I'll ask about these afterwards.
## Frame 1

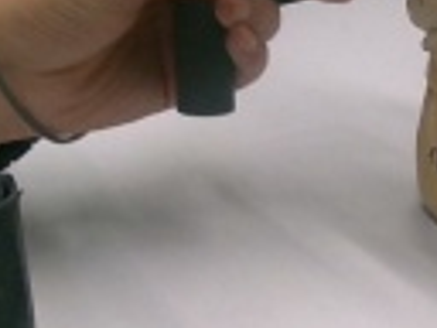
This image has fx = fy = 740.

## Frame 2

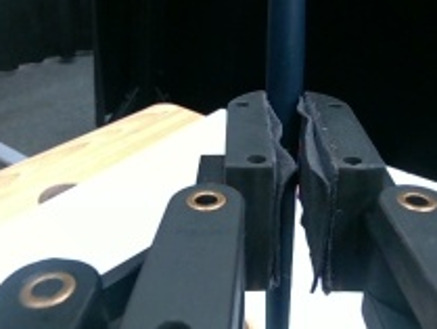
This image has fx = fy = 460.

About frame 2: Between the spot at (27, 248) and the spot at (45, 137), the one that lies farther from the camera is the spot at (45, 137).
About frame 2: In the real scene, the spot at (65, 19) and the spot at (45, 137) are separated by 893 mm, point to point.
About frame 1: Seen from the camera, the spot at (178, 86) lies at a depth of 299 mm.
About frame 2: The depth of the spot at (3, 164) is 1594 mm.
